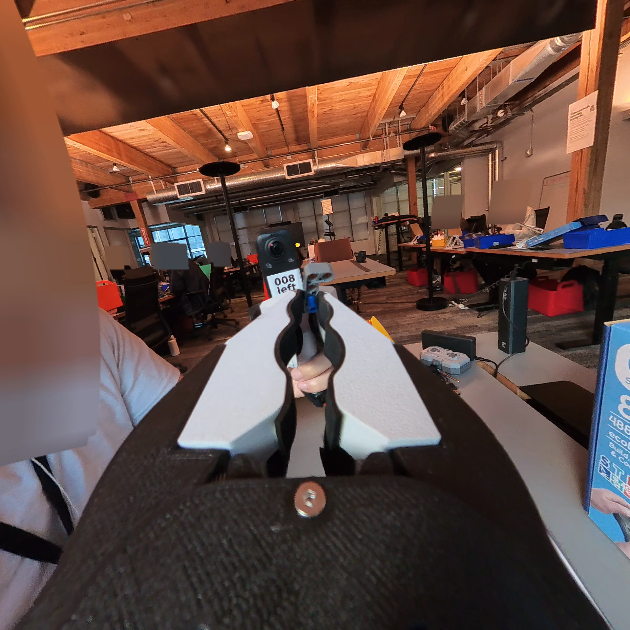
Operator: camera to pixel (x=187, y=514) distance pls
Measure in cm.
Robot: The camera is 4.8 cm from pixel (x=187, y=514).
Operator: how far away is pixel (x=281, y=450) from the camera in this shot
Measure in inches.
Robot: The depth is 3.0 in.
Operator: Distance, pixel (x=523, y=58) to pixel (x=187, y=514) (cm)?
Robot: ~534.6 cm
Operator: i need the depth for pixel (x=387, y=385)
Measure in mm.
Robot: I'd estimate 79 mm.
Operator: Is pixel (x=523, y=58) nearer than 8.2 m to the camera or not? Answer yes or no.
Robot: yes
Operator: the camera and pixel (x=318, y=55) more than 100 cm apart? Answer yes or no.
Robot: yes
